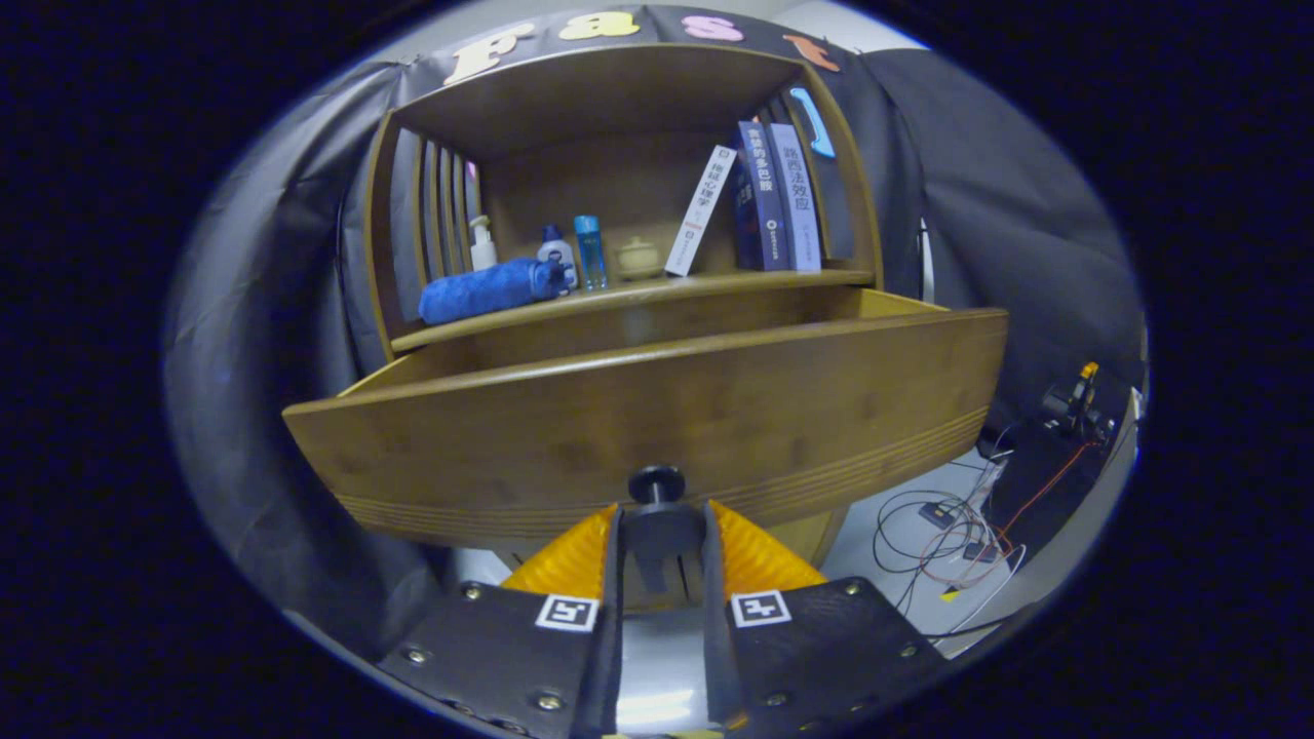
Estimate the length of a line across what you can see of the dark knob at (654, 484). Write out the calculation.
Real span ≈ 2.7 cm
Endpoints: (628, 487), (684, 482)
Apparent span = sqrt((684 - 628)^2 + (487 - 482)^2) = 56 px
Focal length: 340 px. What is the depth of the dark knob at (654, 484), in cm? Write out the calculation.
Distance = focal length * real span / apparent span = 340 * 2.7 / 56 = 16.4 cm
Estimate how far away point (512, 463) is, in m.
0.146
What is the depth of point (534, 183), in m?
0.511
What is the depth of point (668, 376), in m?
0.136
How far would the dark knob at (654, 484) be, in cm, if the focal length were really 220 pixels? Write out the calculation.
Distance = focal length * real span / apparent span = 220 * 2.7 / 56 = 10.6 cm
